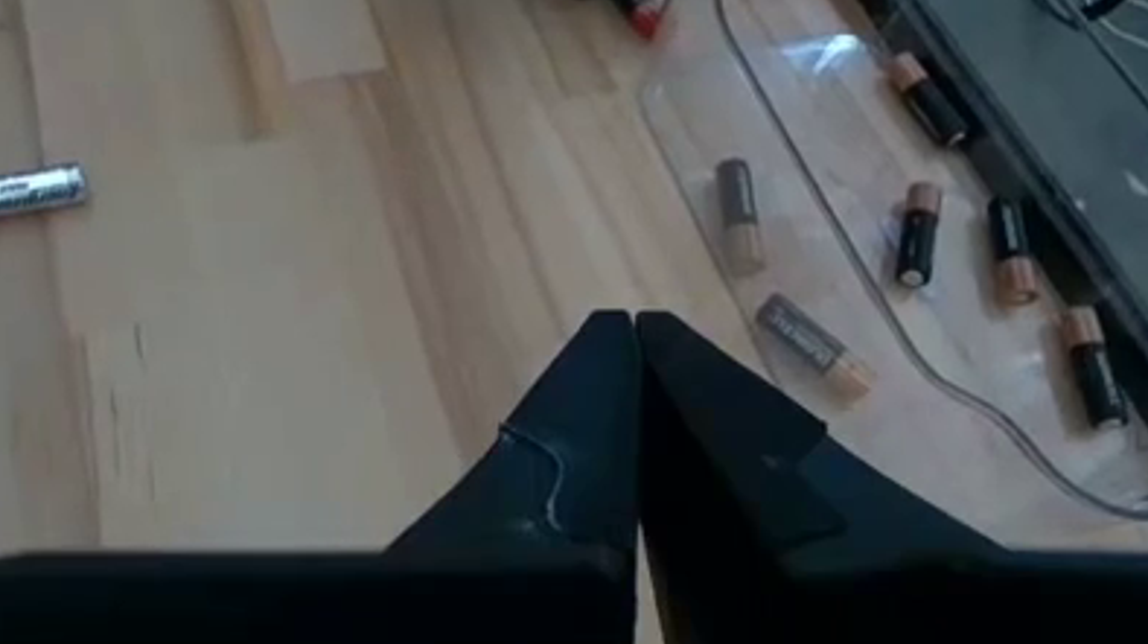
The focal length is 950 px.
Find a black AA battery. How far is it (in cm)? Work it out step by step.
Pixel: (939, 118)
Edge pixels: (896, 60), (957, 141)
Span in the image = sqrt((957 - 896)^2 + (141 - 60)^2) = 101 px
True span: about 4.8 cm
Distance from the camera = focal length * true span / span in the image = 950 * 4.8 / 101 = 45.1 cm
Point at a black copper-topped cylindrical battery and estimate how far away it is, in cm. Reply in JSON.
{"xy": [925, 196], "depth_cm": 41.1}
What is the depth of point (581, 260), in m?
0.36
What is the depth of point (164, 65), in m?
0.37
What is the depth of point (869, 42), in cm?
47.1
